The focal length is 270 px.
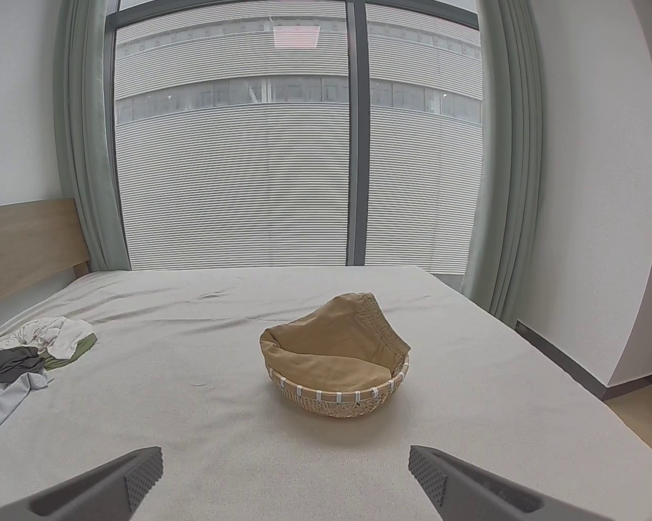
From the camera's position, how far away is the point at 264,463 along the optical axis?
11.94 inches

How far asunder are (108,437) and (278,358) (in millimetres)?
338

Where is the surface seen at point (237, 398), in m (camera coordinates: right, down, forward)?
(-0.160, 0.252, 0.433)

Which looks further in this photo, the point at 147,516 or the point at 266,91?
the point at 266,91

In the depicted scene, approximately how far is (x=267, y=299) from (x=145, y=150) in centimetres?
122.4

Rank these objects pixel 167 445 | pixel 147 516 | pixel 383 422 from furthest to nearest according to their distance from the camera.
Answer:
pixel 383 422
pixel 167 445
pixel 147 516

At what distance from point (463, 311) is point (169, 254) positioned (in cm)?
153.3

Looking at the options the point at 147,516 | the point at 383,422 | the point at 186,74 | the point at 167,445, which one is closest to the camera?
the point at 147,516

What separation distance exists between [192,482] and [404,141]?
64.57 inches

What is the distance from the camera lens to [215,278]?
3.869 feet

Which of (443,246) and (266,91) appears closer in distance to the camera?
(266,91)

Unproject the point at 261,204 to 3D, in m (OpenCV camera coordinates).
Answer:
(-0.355, -0.322, 1.504)

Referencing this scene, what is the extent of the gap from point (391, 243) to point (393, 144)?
0.541 metres

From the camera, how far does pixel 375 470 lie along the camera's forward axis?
30.2 centimetres

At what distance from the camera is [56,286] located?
1.021 m

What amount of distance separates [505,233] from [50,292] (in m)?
2.561

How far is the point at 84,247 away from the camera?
4.017 feet

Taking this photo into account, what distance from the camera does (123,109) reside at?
1.271 metres

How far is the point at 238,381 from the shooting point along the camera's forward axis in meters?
0.483

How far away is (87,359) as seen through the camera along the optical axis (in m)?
0.495

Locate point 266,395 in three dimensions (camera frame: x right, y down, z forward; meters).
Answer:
(-0.106, 0.249, 0.448)

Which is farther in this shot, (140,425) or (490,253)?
(490,253)

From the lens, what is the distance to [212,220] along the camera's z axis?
1468mm
